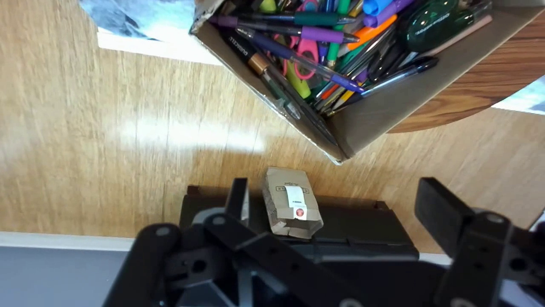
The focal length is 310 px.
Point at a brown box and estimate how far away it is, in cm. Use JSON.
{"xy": [294, 215], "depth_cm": 141.8}
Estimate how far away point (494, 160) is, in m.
1.777
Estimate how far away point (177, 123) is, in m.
1.457
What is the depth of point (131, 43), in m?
0.870
